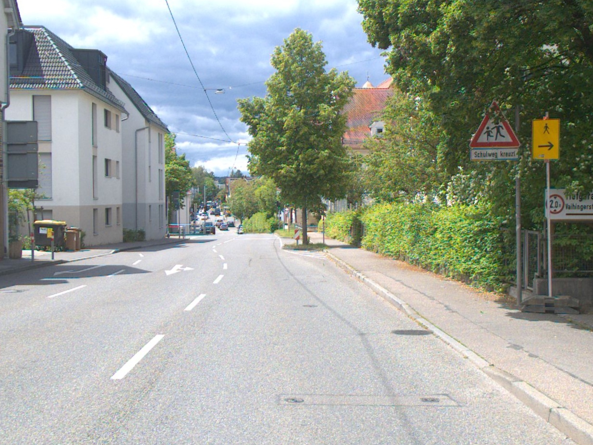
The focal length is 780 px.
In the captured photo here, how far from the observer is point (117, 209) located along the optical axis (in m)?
49.8

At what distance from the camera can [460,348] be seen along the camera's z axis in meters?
9.33

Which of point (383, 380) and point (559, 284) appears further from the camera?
point (559, 284)

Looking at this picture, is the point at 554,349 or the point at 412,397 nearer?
the point at 412,397

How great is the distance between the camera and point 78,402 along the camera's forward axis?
6.36 meters

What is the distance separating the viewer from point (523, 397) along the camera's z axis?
22.5 feet

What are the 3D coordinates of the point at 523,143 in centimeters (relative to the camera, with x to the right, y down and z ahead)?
(376, -125, 1289)

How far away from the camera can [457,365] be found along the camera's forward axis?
8329 millimetres

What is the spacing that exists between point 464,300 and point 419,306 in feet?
3.79

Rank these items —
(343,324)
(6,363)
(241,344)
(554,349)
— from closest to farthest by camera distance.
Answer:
(6,363)
(554,349)
(241,344)
(343,324)

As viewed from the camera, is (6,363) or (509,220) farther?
(509,220)

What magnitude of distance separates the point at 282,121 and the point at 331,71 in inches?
150

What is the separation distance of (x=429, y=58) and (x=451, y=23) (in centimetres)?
113

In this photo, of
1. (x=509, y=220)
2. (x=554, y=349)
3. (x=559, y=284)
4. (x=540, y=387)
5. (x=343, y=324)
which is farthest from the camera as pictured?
(x=509, y=220)

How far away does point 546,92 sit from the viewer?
1305 centimetres

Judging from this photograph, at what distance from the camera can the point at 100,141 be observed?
44.5 meters

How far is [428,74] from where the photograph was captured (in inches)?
472

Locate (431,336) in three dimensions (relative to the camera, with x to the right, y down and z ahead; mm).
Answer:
(1792, 1445, 10348)

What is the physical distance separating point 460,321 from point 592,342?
228 centimetres

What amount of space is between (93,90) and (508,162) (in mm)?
32164

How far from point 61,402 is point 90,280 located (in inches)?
560

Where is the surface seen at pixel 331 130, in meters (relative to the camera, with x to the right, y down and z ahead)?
(1.84, -4.69, 41.41)

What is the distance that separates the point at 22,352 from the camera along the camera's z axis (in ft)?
28.8
